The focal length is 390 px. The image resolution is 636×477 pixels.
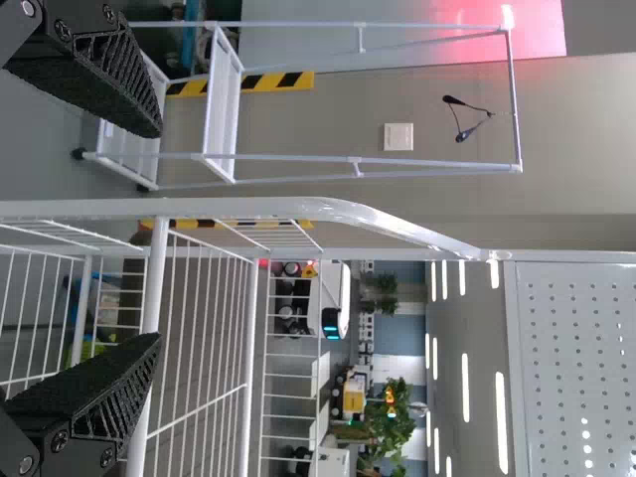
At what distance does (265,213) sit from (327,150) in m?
1.417

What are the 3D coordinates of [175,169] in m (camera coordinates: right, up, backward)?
(-0.650, 0.299, -1.786)

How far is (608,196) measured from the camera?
1437 millimetres

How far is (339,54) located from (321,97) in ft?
0.690

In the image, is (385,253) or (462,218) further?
(462,218)

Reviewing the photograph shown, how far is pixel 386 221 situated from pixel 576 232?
5.526 ft

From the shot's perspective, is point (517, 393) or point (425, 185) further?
point (425, 185)

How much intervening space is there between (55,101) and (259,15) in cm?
109.3

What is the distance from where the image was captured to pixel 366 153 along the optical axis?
1.638 metres

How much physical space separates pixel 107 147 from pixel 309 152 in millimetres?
789

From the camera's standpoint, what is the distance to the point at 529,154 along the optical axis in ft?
4.998

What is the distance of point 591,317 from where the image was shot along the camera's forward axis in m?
0.485

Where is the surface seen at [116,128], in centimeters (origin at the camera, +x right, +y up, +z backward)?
(-78.4, 41.5, -151.6)

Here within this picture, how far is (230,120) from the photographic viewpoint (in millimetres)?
1607

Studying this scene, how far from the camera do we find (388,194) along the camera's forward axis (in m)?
1.582

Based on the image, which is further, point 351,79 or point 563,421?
point 351,79

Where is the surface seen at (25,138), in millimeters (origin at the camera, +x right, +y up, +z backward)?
(-909, 299, -1204)

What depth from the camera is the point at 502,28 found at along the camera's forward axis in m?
1.462

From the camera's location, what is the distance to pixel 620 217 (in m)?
1.449

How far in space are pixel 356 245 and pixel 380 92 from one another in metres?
0.801

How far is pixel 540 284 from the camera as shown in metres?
0.501
